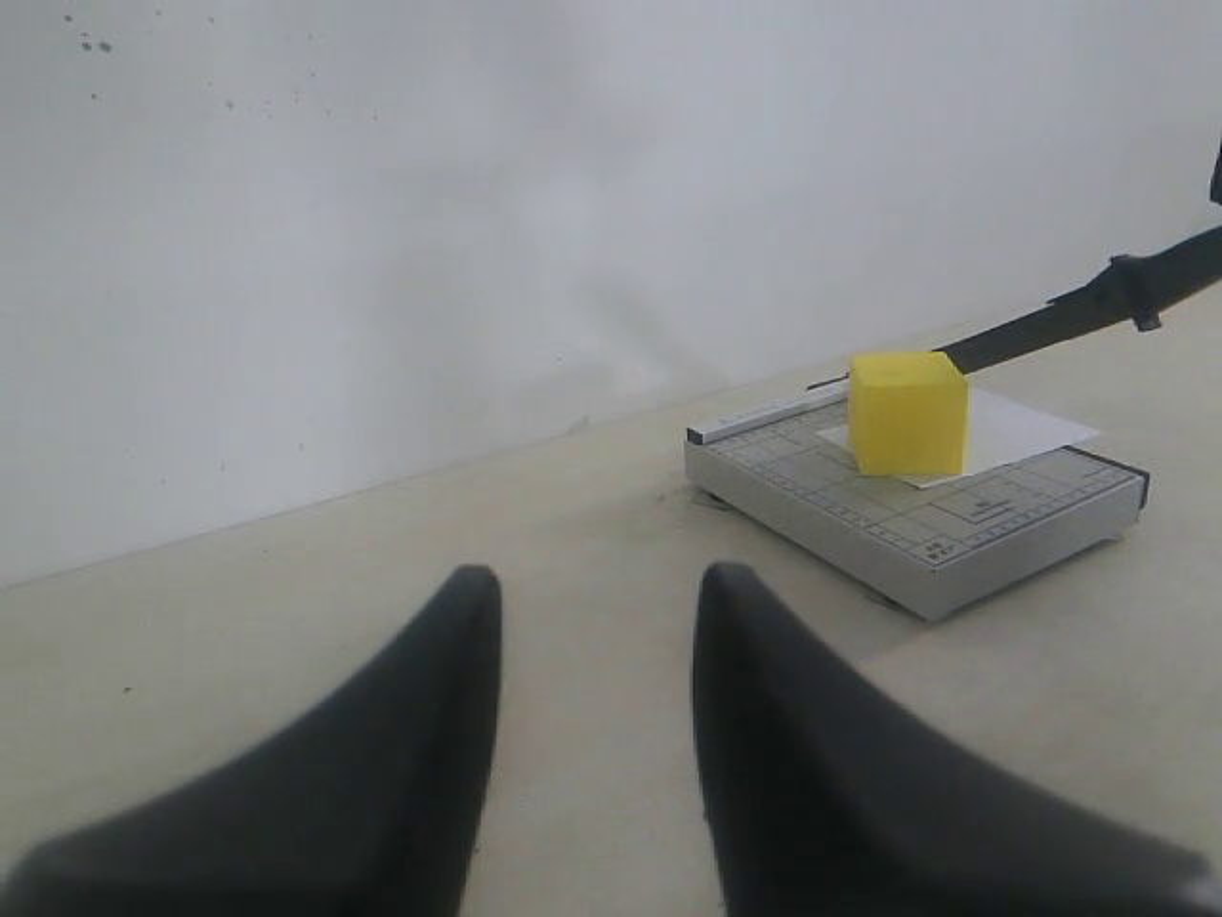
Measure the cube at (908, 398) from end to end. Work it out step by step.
Physical size ≈ 7.8 cm
Opposite edges: (908, 354), (908, 474)
Size in pixels = 474 - 354 = 120 px
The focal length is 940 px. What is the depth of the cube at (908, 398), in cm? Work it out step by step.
Distance = focal length * physical size / size in pixels = 940 * 7.8 / 120 = 61.1 cm
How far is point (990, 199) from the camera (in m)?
0.924
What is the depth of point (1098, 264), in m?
1.042
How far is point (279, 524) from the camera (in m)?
0.680
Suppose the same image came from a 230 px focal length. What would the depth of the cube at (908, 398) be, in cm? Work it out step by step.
Distance = focal length * physical size / size in pixels = 230 * 7.8 / 120 = 14.9 cm
